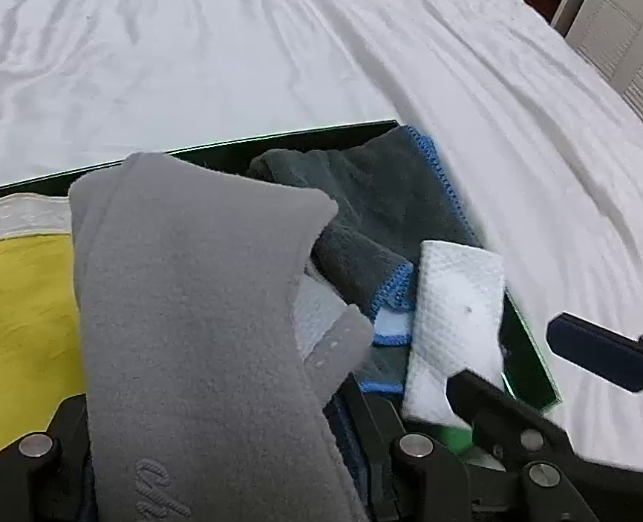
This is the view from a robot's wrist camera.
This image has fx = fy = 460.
What's the depth of pixel column 480, row 280 in this frame? Tell me briefly.
The depth is 23.5 cm.

Checking: how far is pixel column 317, row 425 from my camera right now? Tell me briefly.
Looks like 7.7 cm.

Range to pixel column 376, row 10? Tell me briefly.
That's 43.7 cm.

Kindly provide the distance between pixel column 580, row 402 and pixel column 283, row 24. Tell me briefly.
Estimated: 38.9 cm.

Distance from camera: which is greater, pixel column 505, row 263 or pixel column 283, row 24? Tell me briefly.
Pixel column 283, row 24 lies farther out.

